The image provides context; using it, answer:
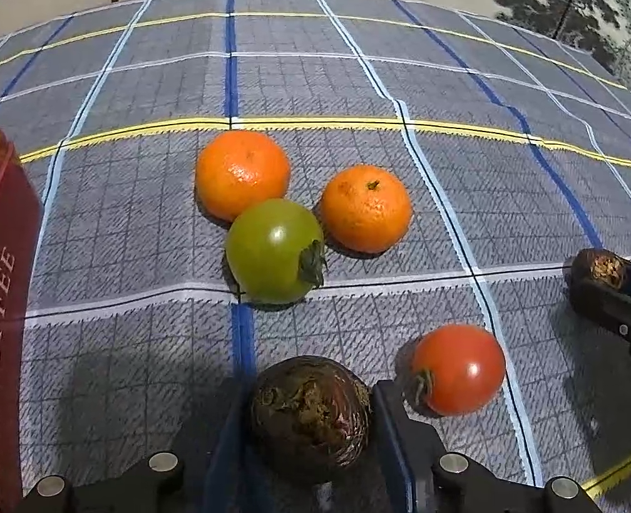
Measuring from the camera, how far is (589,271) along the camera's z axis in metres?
0.157

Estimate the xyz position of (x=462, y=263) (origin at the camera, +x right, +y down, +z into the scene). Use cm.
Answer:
(6.8, 0.2, 16.9)

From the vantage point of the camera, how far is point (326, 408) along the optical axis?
0.322ft

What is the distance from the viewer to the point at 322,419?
9.6cm

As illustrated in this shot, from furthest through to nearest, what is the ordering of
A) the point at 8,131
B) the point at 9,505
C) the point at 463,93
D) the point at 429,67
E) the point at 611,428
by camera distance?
the point at 429,67, the point at 463,93, the point at 8,131, the point at 611,428, the point at 9,505

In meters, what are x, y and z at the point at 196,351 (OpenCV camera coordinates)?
(-0.041, 0.033, 0.127)

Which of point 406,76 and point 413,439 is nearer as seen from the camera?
point 413,439

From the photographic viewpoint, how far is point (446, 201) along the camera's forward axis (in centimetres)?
19.2

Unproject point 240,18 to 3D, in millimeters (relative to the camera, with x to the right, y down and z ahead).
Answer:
(-72, -236, 323)

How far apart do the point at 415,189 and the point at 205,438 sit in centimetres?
15.8

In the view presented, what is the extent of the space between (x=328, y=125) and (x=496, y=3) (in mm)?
773

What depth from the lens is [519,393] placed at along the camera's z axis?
13.4 cm

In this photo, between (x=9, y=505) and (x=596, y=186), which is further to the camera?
(x=596, y=186)

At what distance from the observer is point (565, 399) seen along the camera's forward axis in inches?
5.24

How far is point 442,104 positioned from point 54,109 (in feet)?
0.920

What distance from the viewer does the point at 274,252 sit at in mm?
123

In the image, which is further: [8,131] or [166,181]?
[8,131]

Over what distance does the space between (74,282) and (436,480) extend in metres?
0.151

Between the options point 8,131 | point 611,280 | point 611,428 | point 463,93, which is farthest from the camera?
point 463,93

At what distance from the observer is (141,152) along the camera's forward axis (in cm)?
18.9

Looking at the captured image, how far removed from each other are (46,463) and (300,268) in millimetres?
117

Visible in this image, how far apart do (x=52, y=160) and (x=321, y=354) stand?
0.614 ft

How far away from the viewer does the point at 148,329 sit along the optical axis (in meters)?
0.129
